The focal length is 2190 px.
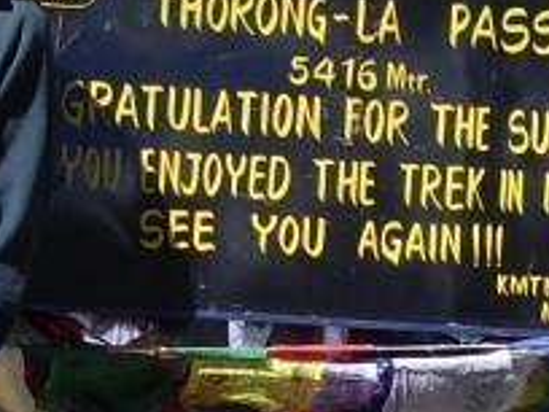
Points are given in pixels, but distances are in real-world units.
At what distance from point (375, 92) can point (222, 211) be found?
0.49 m

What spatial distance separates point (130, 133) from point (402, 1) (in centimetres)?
77

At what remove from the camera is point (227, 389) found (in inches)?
208

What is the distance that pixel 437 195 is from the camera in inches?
216

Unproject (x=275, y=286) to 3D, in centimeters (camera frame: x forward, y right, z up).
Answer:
(539, 0, -20)

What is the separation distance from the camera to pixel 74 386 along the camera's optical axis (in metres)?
5.18

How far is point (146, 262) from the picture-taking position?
5298 mm

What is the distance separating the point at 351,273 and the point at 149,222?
53 centimetres

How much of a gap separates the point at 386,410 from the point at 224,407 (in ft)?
1.32

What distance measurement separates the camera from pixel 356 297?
5.46 m

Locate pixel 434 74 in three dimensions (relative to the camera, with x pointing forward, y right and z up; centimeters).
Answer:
(548, 40, 33)

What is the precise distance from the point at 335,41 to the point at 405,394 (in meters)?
0.89

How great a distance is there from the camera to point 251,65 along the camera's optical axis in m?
5.36

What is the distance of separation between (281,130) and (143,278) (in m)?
0.50

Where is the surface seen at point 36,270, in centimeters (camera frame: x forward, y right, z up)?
(519, -57, -15)

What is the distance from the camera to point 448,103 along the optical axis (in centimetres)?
549

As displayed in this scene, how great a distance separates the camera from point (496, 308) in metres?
5.51

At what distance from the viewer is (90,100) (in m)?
5.25
